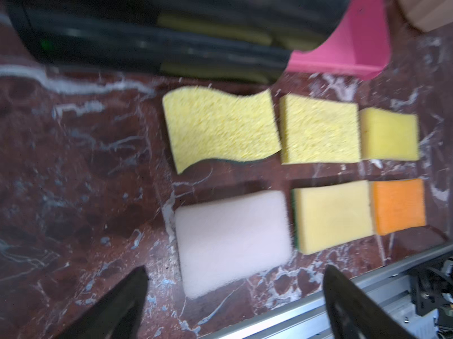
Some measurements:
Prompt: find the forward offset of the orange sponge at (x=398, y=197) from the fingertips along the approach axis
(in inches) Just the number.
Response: 6.8

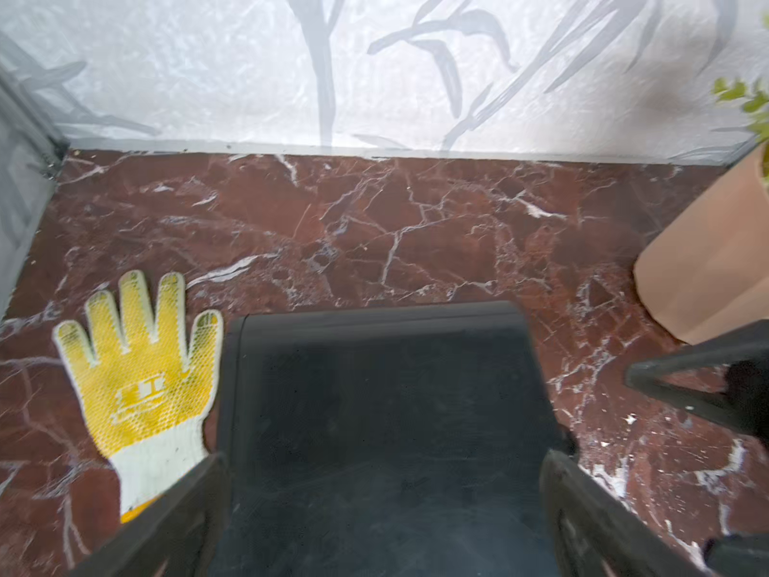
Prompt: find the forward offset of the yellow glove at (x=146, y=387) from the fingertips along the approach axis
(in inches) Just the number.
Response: 7.4

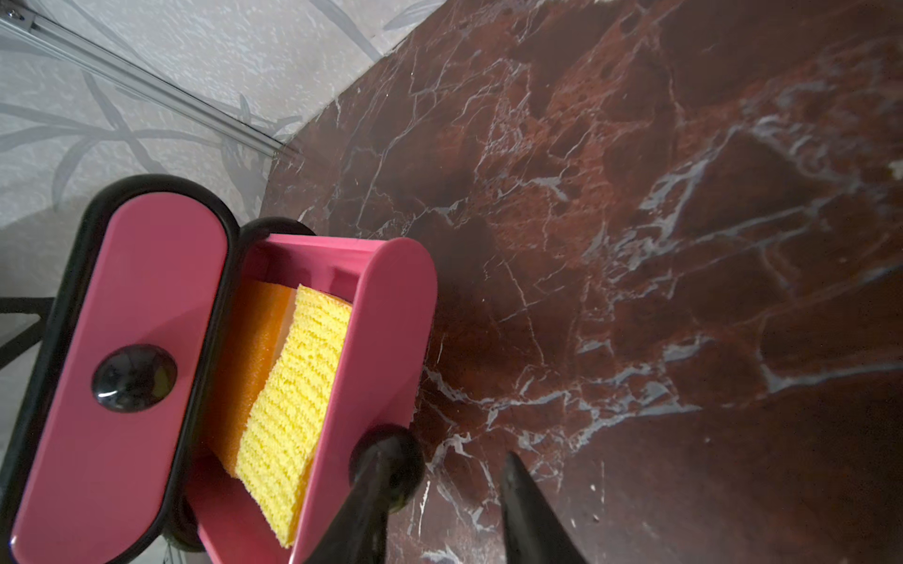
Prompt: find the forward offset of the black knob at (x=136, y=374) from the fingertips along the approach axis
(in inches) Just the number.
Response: 2.1

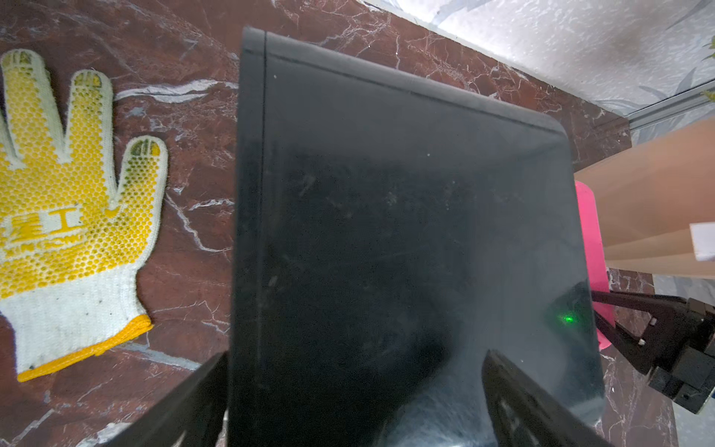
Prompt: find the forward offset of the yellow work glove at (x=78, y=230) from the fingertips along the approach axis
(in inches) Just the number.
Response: 4.4

